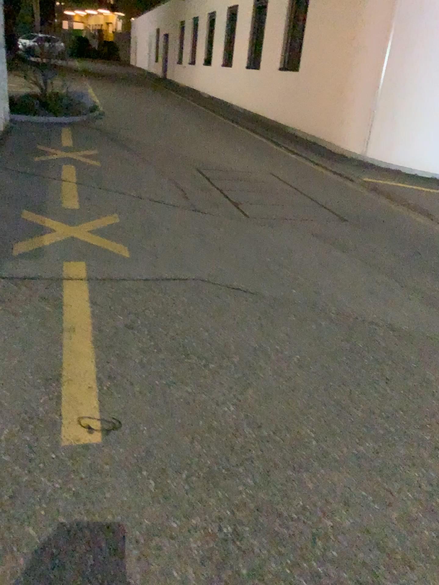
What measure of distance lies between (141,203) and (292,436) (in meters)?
3.29

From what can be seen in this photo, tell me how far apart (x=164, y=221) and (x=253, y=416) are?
262 cm

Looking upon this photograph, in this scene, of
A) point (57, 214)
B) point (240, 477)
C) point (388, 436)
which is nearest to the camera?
point (240, 477)

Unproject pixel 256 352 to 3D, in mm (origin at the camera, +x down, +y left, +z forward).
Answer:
(361, -205, 2668)

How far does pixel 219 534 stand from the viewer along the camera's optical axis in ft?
5.25

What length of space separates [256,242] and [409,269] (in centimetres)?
135

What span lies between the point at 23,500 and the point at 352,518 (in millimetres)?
1135

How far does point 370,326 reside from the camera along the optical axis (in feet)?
10.3

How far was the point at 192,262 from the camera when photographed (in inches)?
144

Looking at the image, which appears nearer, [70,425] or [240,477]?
[240,477]

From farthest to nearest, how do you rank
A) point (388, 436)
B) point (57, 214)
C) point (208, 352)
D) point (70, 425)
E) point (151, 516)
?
point (57, 214) → point (208, 352) → point (388, 436) → point (70, 425) → point (151, 516)

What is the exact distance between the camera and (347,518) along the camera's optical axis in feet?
5.66

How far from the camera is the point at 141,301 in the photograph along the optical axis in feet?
9.88

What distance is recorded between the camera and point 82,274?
10.6ft

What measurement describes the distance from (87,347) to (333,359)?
1.34 meters

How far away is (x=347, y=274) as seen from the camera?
3920 millimetres

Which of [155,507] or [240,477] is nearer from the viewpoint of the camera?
[155,507]

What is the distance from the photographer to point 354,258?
429 centimetres

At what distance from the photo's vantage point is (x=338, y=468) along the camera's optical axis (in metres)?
1.94

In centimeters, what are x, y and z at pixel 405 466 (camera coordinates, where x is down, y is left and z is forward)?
(74, -77, 201)

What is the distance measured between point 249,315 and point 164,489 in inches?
57.9

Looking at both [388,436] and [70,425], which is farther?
[388,436]

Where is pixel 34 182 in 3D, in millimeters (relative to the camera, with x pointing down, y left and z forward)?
(-1050, 1873, 4945)
